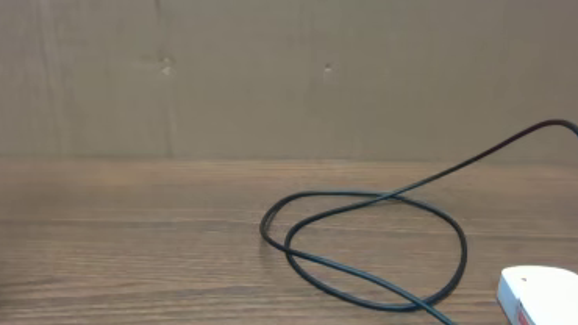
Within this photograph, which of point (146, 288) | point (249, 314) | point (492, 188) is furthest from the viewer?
point (492, 188)

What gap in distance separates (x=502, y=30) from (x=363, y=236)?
288mm

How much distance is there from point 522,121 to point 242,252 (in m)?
0.377

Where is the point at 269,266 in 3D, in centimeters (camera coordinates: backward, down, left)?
(-42.8, 8.8, 1.7)

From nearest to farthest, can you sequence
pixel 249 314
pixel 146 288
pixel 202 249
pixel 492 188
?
1. pixel 249 314
2. pixel 146 288
3. pixel 202 249
4. pixel 492 188

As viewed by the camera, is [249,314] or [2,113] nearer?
[249,314]

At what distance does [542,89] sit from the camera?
0.592 meters

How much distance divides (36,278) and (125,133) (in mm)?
262

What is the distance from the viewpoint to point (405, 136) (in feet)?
2.040

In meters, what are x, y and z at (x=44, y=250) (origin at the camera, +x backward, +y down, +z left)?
(-0.450, 0.080, 0.222)

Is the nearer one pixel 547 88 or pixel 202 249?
pixel 202 249

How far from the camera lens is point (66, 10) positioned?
0.580 metres

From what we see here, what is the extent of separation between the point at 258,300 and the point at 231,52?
31.4cm

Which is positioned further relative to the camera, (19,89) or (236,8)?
(19,89)

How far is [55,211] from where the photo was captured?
1.697ft

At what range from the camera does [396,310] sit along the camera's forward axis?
375 mm

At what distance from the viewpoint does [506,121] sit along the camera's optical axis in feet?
1.995

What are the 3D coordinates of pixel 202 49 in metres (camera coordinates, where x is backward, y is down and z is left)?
(-0.591, -0.131, 0.101)

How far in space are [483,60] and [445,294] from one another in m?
0.306

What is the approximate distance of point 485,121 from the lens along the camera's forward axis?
2.000 ft

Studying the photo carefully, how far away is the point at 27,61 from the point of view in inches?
23.80

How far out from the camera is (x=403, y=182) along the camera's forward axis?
57.4 cm

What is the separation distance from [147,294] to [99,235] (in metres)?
0.113
